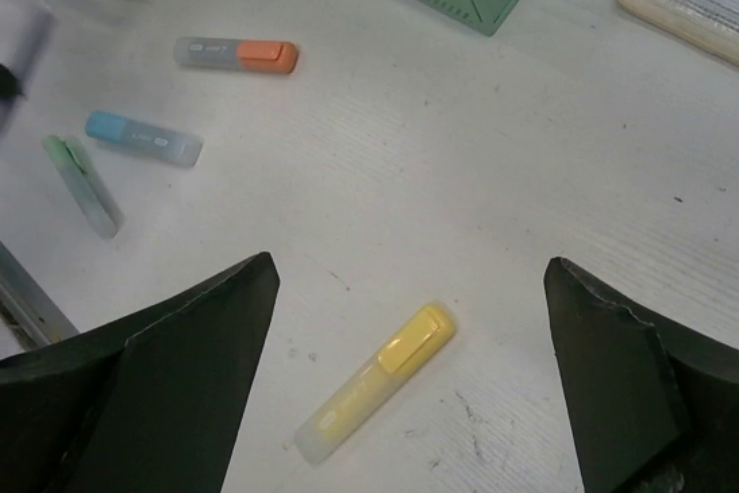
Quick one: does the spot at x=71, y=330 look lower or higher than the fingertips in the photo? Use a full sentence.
The spot at x=71, y=330 is lower in the photo.
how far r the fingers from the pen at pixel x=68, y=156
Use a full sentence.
The Euclidean distance from the gripper fingertips to the pen at pixel x=68, y=156 is 0.427m.
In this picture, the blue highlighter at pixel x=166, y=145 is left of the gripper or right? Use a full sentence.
The blue highlighter at pixel x=166, y=145 is positioned to the gripper's left.
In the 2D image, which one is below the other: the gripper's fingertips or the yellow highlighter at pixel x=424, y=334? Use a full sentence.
In the 2D image, the yellow highlighter at pixel x=424, y=334 is below the gripper's fingertips.
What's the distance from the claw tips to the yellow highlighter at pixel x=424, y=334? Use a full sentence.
The Euclidean distance from the gripper fingertips to the yellow highlighter at pixel x=424, y=334 is 0.158m.
